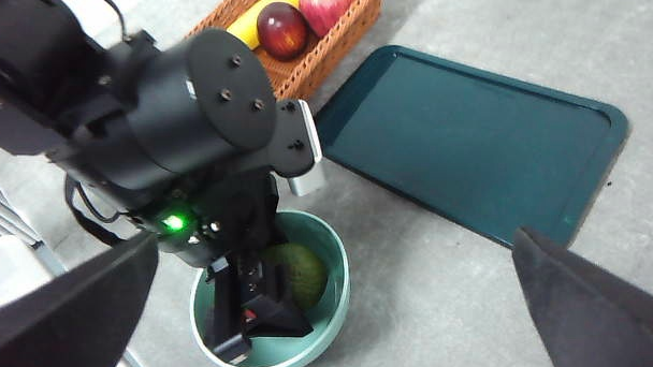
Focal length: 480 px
depth from camera for the teal bowl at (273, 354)
I'd estimate 34.7cm.

Could you estimate how far the dark teal tray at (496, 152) is from the camera?
42.9cm, roughly.

Along the line the hand is pointing, how far ahead of the fingertips does the wicker basket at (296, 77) lie?
Approximately 35.9cm.

